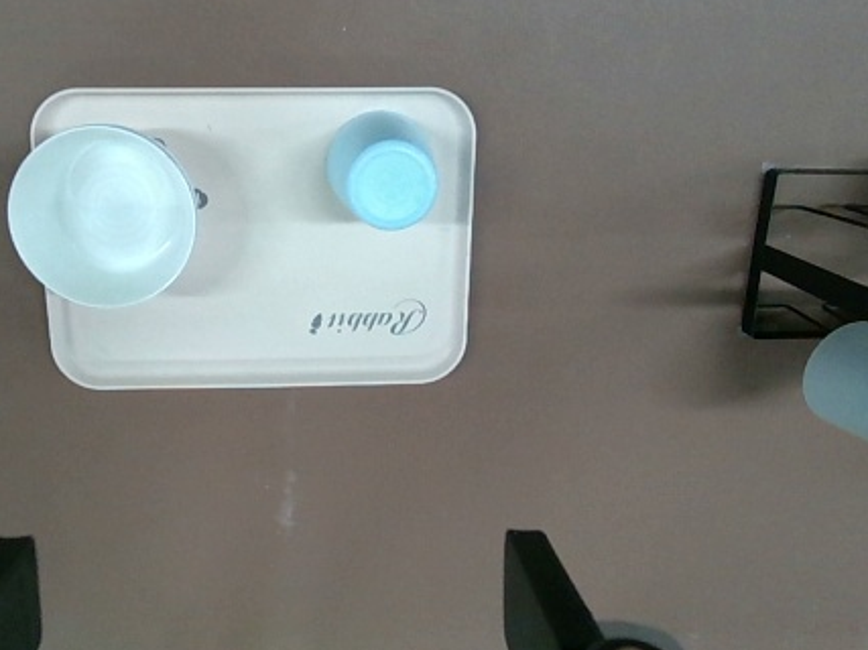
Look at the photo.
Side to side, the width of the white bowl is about 11.9 cm.
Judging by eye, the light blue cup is 47.1 cm from the camera.
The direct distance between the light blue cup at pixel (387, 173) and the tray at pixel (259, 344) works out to 18.6 cm.
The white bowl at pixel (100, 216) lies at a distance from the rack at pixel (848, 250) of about 55.3 cm.
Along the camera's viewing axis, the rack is 59.1 cm out.
